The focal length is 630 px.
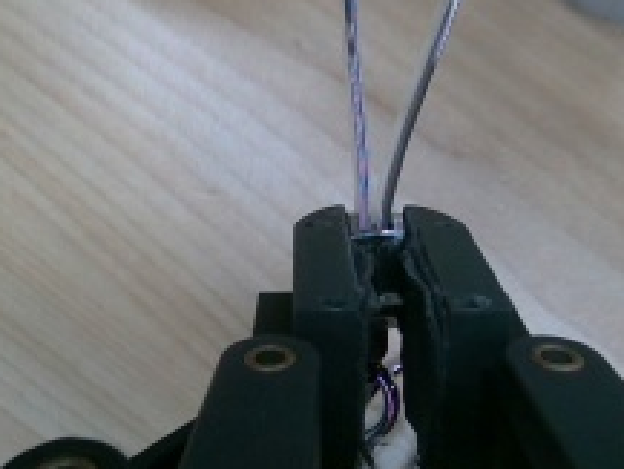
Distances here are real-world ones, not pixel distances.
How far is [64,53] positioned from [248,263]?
74 millimetres

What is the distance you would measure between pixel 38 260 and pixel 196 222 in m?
0.04

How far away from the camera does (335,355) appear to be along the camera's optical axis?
0.263 feet

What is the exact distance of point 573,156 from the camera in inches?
6.48

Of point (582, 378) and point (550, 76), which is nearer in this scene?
point (582, 378)

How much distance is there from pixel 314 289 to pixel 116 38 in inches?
4.47

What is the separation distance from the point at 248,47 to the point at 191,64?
16mm

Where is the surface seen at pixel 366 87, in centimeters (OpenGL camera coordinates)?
(1.5, 3.9, -16.6)

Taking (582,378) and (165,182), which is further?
(165,182)

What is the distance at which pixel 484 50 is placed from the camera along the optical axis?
6.66 inches

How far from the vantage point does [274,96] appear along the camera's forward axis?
0.539ft

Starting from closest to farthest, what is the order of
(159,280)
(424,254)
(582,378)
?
(582,378)
(424,254)
(159,280)

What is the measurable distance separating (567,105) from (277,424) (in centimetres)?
13.9

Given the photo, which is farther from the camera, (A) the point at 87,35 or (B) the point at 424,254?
(A) the point at 87,35

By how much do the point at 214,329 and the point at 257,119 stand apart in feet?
0.18

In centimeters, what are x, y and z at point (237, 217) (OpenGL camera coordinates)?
(-1.9, 0.4, -15.8)

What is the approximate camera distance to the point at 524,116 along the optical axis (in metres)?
0.17

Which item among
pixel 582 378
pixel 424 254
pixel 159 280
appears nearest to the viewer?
pixel 582 378

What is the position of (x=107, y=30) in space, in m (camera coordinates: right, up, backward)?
(-0.054, 0.054, -0.166)

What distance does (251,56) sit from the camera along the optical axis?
16.6 centimetres

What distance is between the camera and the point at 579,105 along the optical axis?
167 mm

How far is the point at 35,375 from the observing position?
14.9 centimetres

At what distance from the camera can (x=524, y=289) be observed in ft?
0.52
